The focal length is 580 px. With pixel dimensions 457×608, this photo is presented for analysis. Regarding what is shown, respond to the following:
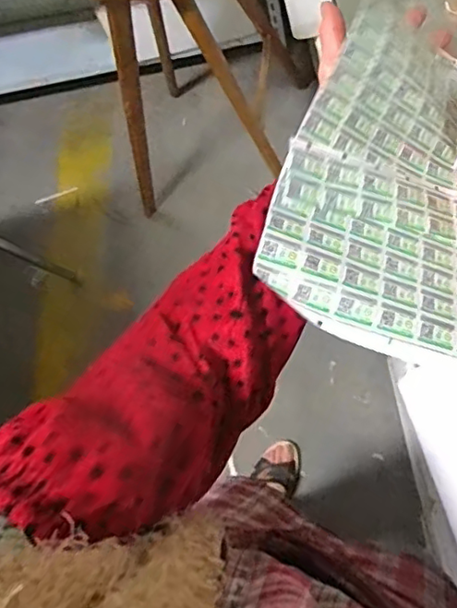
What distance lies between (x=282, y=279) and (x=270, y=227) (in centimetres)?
3.3

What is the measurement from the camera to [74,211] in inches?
65.87

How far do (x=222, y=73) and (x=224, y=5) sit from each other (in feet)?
1.318

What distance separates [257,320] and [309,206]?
8.2 centimetres

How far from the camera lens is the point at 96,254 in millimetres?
1629

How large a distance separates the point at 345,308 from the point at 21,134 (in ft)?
5.498

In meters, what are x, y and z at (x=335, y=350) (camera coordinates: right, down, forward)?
(0.250, 0.097, 1.347)

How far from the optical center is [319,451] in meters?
1.318

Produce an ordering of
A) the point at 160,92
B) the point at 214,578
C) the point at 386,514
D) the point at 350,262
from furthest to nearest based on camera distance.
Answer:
the point at 160,92 → the point at 386,514 → the point at 350,262 → the point at 214,578

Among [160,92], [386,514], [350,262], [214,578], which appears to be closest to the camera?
[214,578]

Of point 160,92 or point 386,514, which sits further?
point 160,92

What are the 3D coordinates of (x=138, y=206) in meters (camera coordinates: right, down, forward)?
(-0.233, -0.272, 1.601)

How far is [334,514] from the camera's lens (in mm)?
1292

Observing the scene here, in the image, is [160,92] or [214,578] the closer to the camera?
[214,578]

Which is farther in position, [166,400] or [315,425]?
[315,425]

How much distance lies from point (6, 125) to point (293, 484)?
1.306 meters

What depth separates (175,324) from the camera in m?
0.386

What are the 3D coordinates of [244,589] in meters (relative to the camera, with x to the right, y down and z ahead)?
(0.013, 0.135, 0.329)

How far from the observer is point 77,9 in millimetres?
1766

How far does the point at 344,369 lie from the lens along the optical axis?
1.344 m

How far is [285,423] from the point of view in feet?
4.388

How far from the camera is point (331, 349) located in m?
1.349

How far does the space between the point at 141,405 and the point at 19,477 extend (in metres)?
0.060
